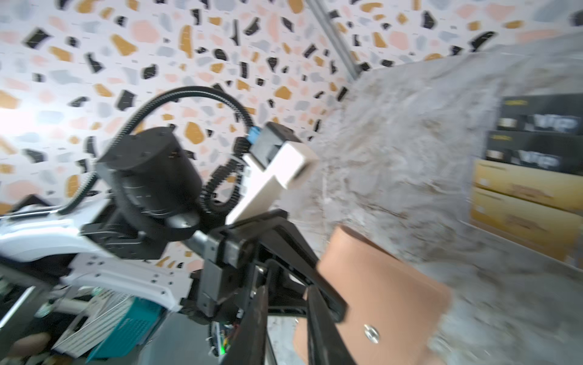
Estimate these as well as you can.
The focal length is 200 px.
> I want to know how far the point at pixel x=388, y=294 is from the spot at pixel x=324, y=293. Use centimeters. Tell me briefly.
roughly 4.0 cm
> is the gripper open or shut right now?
it looks open
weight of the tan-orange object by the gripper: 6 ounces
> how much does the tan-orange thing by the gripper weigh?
it weighs 6 ounces.
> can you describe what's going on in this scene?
a robot arm with a black gripper is reaching over a grey marbled surface, next to a flat tan-orange object. a stack of black and yellow boxes sits off to the side, and there's a terrazzo-patterned backdrop with orange, black and pale blue chips.
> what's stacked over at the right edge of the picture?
black and yellow boxes
